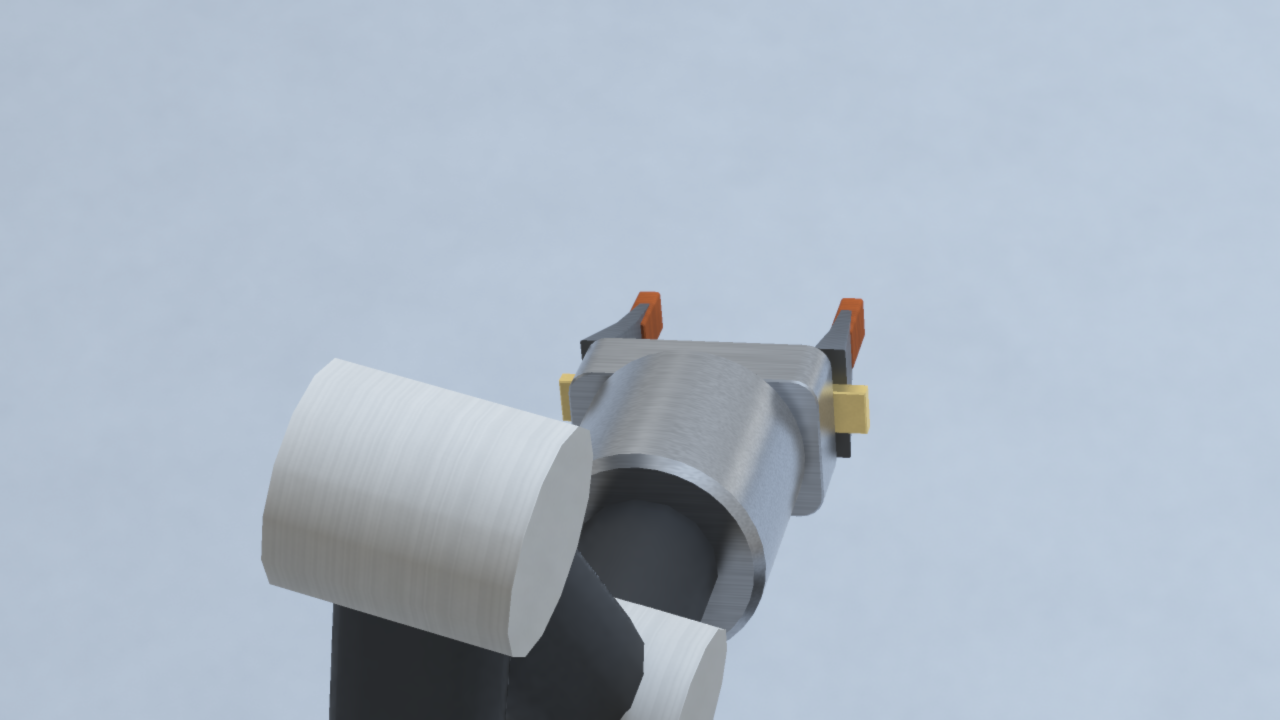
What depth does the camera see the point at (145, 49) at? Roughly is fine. It's about 1.7 m away.
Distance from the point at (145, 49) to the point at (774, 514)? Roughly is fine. That's roughly 0.9 m.
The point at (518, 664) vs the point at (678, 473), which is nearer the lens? The point at (518, 664) is in front.
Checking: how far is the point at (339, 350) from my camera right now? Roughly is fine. Maybe 1.5 m.
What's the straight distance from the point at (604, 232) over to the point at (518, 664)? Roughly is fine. About 0.8 m, straight-line.
